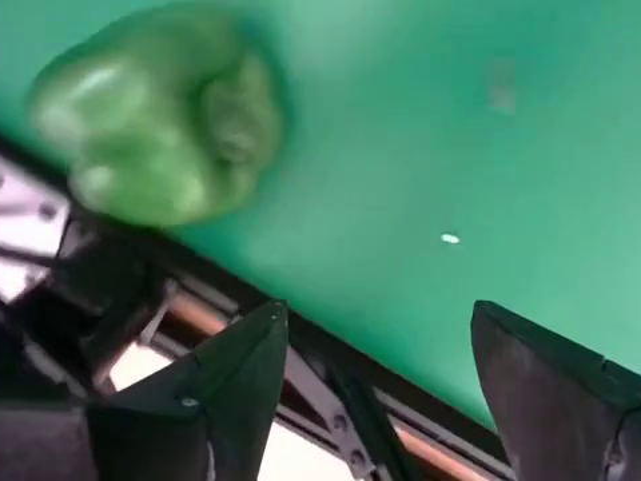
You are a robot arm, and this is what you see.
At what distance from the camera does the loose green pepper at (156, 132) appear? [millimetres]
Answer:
156 mm
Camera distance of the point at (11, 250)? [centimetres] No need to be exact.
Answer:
23 cm
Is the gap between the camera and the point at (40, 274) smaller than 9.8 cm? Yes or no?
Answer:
no
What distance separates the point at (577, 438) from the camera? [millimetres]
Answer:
61 mm
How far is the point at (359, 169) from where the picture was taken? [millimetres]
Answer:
209 mm
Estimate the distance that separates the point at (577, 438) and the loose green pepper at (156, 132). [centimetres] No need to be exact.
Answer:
15 cm
